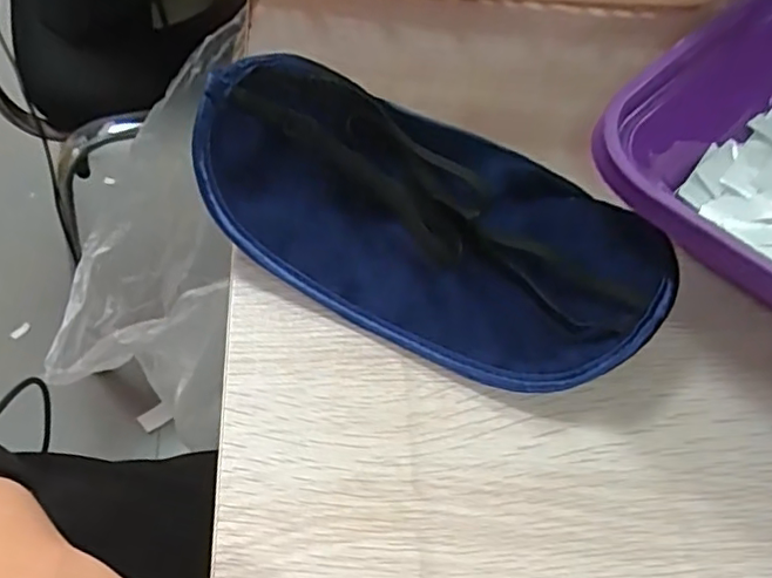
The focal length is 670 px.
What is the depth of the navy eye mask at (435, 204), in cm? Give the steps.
Opposite edges: (197, 110), (652, 336)
Actual size ≈ 17.7 cm
Size in pixels = √((652 − 197)² + (336 − 110)²) = 508 px
Distance from the camera = focal length × actual size ÷ size in pixels = 670 × 17.7 ÷ 508 = 23.3 cm
